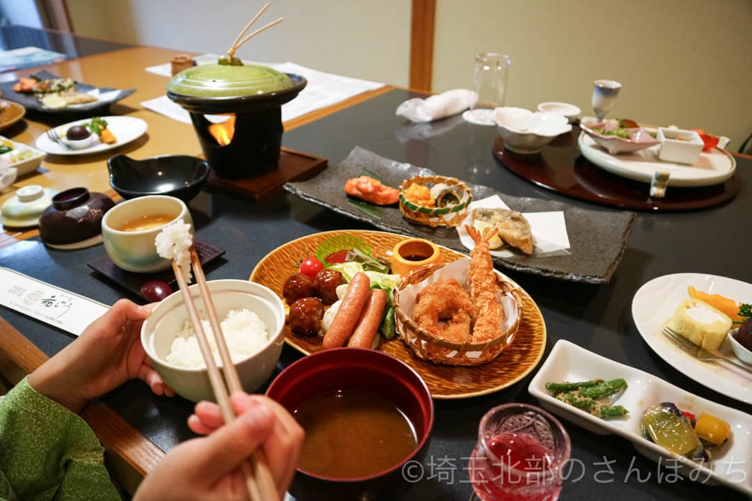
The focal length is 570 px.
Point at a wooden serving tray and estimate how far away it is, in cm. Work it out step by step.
Pixel: (604, 183)
Endpoints: (496, 156), (730, 199)
Span in pixels = √((730 − 496)² + (199 − 156)²) = 238 px
Real span ≈ 35.8 cm
Depth = focal length × real span ÷ span in pixels = 570 × 35.8 ÷ 238 = 85.7 cm
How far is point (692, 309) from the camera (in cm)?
54.8
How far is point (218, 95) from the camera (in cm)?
75.3
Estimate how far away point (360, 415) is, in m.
0.457
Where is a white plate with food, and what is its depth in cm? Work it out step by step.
Pixel: (650, 163)
Endpoints: (583, 154), (733, 172)
Span in pixels = √((733 − 583)² + (172 − 154)²) = 151 px
Real span ≈ 22.8 cm
Depth = focal length × real span ÷ span in pixels = 570 × 22.8 ÷ 151 = 86.1 cm
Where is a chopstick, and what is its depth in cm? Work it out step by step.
Pixel: (231, 374)
Endpoints: (190, 248), (271, 498)
Span in pixels = √((271 − 190)² + (498 − 248)²) = 263 px
Real span ≈ 17.4 cm
Depth = focal length × real span ÷ span in pixels = 570 × 17.4 ÷ 263 = 37.7 cm
